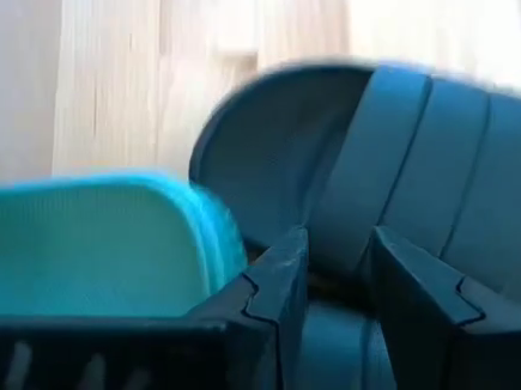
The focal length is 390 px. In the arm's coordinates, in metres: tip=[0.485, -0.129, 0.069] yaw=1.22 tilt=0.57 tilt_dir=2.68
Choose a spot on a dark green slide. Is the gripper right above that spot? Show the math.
Dark green slide: at (345, 148)
Going straight down, the gripper lands at: (331, 248)
Error right in the image ≈ 0.005 m
Error up in the image ≈ 0.034 m
Image right, in the arm's axes = (cos(yaw), sin(yaw)) = (cos(1.22), sin(1.22)) = (0.344, 0.939)
Image up, in the arm's axes = (-sin(yaw), cos(yaw)) = (-0.939, 0.344)
Move = error right × image right + error up × image up = 0.005 × (0.344, 0.939) + 0.034 × (-0.939, 0.344) = (-0.030, 0.016) m
Goal = tip + move = (0.485, -0.129) + (-0.030, 0.016) = (0.455, -0.113) m
Length of the move = √((-0.030)² + 0.016²) = 0.034 m
Lined up (within 0.02 m)? 0.034 ≥ 0.02, so no
